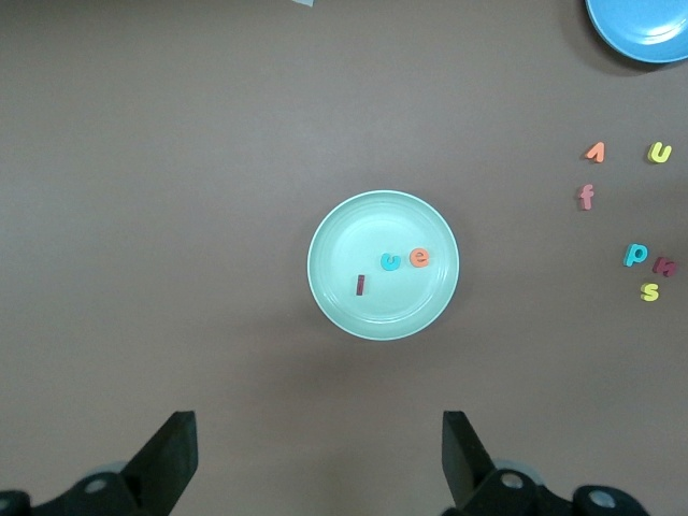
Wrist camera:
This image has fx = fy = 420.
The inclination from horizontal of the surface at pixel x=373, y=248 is 1 degree.
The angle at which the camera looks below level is 83 degrees.
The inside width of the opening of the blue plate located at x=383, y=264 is 18.6 centimetres.
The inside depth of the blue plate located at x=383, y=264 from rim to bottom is 2.1 centimetres.
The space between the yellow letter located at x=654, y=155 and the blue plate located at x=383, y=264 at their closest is 28.1 centimetres.
